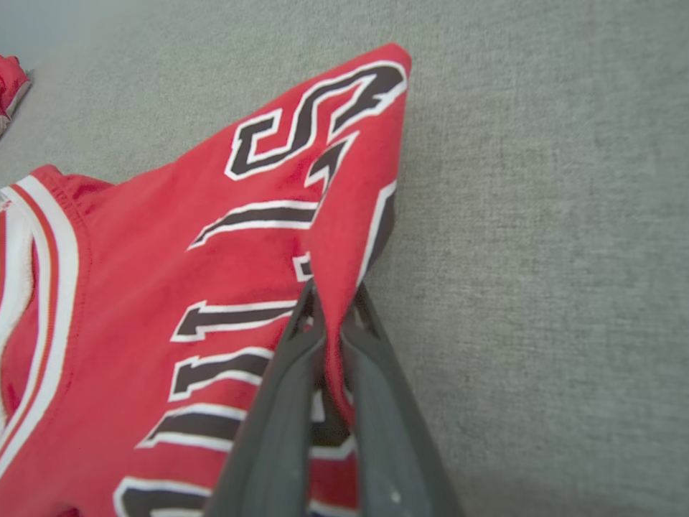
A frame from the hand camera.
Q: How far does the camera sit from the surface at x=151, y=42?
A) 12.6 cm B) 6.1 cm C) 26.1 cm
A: C
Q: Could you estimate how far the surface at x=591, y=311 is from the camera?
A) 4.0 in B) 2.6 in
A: A
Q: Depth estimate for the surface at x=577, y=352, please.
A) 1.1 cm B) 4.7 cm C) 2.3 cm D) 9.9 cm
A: D
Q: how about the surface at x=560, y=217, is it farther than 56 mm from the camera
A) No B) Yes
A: B
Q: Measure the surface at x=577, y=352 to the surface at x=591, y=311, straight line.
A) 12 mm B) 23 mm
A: A
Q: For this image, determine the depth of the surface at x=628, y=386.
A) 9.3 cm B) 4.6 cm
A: A
